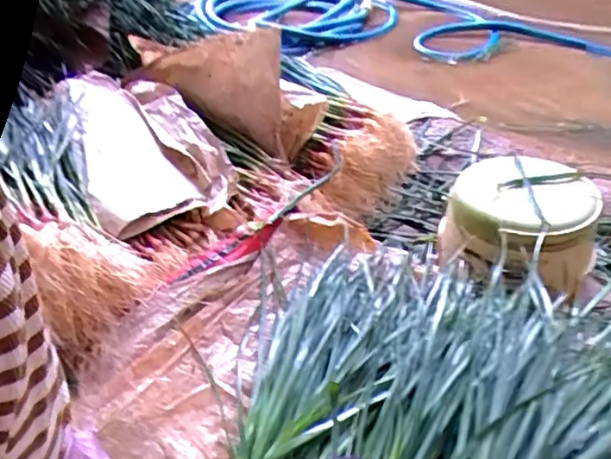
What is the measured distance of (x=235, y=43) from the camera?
1325mm

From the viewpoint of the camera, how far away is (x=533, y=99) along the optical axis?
163.0 centimetres

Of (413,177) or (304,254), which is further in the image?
(413,177)

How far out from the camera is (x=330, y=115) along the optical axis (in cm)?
135.5

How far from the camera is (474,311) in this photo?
2.875ft

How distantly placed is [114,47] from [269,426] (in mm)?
1315

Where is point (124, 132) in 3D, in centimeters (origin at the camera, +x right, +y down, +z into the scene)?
(-38.7, -20.8, 126.8)

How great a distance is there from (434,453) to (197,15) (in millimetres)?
2102

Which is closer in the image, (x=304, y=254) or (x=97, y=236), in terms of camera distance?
(x=97, y=236)

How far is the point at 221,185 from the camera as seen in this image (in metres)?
1.135

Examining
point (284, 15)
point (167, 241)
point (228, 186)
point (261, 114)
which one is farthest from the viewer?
point (284, 15)

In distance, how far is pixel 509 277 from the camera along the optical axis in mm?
995

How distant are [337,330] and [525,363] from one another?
264 mm

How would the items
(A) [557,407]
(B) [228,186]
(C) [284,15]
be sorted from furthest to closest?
(C) [284,15] > (B) [228,186] > (A) [557,407]

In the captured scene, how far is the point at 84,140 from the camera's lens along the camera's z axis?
1205 millimetres

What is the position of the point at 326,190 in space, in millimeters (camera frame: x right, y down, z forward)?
(46, -85, 1279)

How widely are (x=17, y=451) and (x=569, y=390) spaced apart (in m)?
0.678

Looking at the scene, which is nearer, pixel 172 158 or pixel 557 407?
pixel 557 407

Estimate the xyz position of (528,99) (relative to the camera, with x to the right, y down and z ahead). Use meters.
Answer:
(0.632, -0.368, 1.677)

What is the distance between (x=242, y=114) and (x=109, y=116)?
0.977 ft

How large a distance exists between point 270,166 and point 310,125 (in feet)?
0.498

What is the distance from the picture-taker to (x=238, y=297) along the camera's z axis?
0.971 meters

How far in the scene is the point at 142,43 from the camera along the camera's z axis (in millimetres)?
1509
